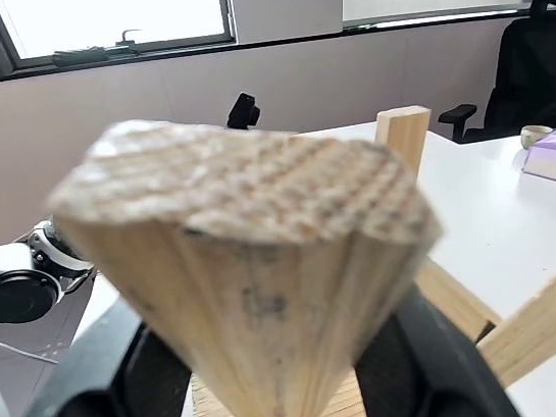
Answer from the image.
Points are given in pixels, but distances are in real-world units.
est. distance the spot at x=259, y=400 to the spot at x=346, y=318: 4 centimeters
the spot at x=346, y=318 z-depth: 6 centimeters
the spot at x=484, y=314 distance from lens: 18 centimeters
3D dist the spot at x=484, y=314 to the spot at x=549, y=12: 175 centimeters
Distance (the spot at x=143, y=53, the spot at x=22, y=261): 124 centimeters
